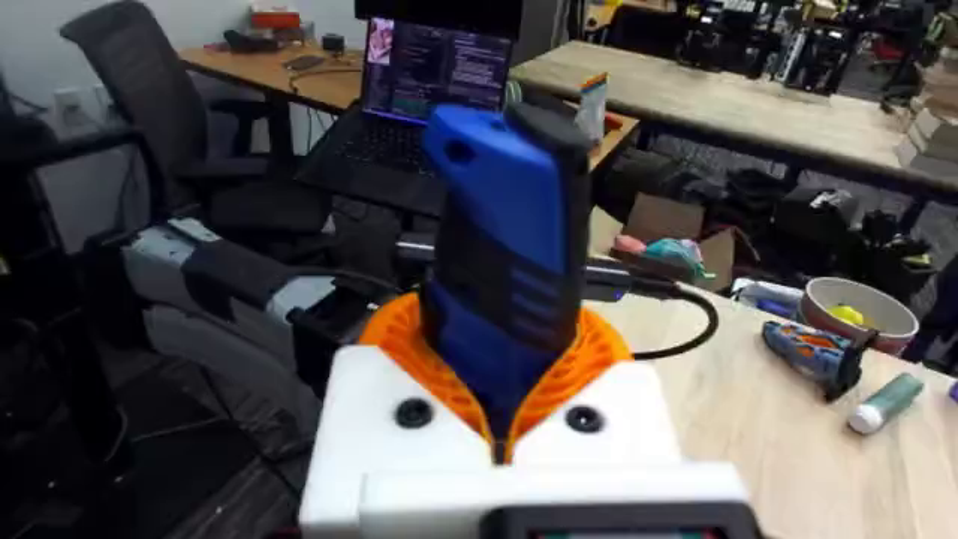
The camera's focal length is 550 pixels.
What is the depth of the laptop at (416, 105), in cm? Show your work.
True span ≈ 37.2 cm
Opposite edges: (374, 203), (449, 30)
Apparent span = √((449 - 374)² + (203 - 30)²) = 189 px
Depth = focal length × true span / apparent span = 550 × 37.2 / 189 = 108.3 cm
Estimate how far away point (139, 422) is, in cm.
152.4
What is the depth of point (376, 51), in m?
1.101
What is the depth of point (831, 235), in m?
2.273
